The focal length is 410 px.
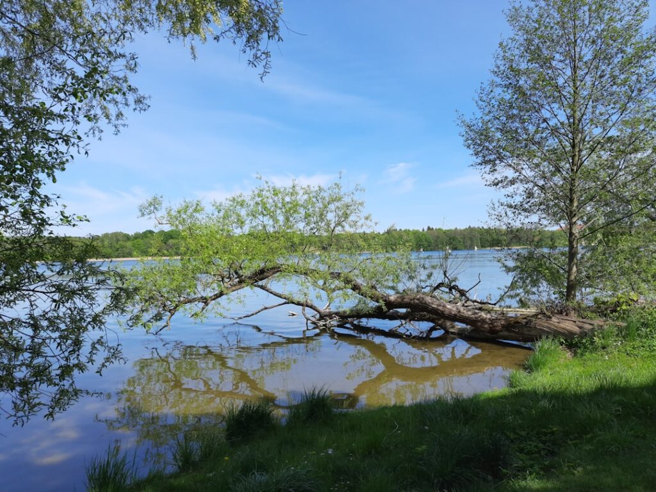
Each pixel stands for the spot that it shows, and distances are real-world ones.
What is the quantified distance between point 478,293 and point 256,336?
12.7m

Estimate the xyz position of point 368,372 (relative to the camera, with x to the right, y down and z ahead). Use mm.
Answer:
(1038, 3229, 10391)

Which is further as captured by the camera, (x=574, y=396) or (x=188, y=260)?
(x=188, y=260)

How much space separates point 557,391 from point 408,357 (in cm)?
606

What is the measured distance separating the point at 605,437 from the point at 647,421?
2.65 feet

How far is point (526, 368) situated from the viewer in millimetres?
9008

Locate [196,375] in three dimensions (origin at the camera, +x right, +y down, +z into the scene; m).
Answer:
(-3.32, 3.29, 10.32)

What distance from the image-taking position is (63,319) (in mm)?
4203

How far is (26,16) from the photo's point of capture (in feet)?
18.1

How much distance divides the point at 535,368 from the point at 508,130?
673 cm

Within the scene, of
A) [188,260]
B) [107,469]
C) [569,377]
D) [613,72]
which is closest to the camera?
[107,469]

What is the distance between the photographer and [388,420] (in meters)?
6.07

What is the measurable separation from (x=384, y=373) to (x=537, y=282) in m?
6.25

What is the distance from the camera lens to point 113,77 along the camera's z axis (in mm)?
5945

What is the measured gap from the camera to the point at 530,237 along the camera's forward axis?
12.5 m

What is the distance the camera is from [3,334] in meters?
4.06

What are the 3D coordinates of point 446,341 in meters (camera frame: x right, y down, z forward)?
(3.94, 3.19, 13.58)

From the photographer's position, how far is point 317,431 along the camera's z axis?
19.4 feet

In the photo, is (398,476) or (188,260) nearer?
(398,476)

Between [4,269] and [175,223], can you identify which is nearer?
[4,269]

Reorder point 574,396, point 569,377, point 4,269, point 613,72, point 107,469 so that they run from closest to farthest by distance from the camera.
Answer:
point 4,269, point 107,469, point 574,396, point 569,377, point 613,72

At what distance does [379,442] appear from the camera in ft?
16.7

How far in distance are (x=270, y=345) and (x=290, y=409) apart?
6.98m
